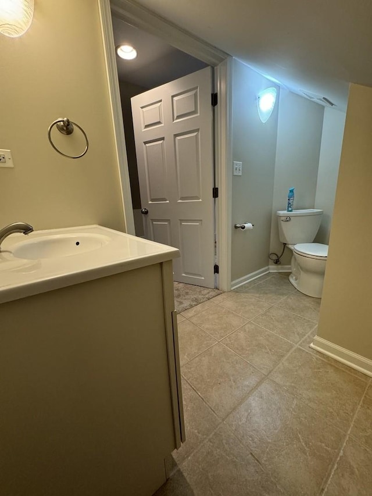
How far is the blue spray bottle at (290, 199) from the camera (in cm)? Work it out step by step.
Edges: (291, 187), (290, 212)
Actual span: about 26.6 cm
Span in the image = sqrt((291 - 290)^2 + (212 - 187)^2) = 25 px
Focal length: about 200 px
Distance = focal length * actual span / span in the image = 200 * 26.6 / 25 = 212.8 cm
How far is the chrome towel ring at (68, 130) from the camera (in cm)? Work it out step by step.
Edges: (67, 118), (67, 158)
Actual span: about 19.5 cm
Span in the image = 158 - 118 = 40 px
Distance = focal length * actual span / span in the image = 200 * 19.5 / 40 = 97.5 cm
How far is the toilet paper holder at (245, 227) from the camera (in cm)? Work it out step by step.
Edges: (234, 227), (254, 226)
Actual span: about 19.1 cm
Span in the image = sqrt((254 - 234)^2 + (227 - 226)^2) = 20 px
Distance = focal length * actual span / span in the image = 200 * 19.1 / 20 = 191.0 cm
